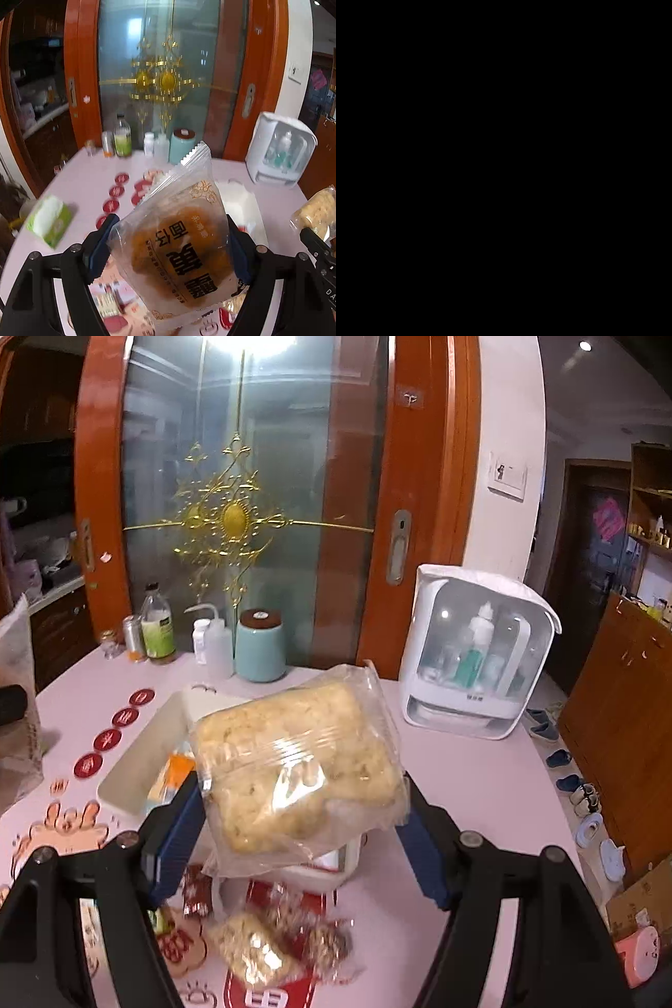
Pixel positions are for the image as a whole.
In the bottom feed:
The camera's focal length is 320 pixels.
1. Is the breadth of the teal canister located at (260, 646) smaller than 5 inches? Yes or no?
yes
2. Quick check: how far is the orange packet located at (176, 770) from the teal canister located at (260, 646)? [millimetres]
~323 millimetres
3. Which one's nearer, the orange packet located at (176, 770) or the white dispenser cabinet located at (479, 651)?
the orange packet
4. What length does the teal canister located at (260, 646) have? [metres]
~0.153 metres
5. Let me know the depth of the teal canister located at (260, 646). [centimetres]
~62.4 centimetres
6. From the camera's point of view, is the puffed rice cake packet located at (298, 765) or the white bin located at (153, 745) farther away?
the white bin
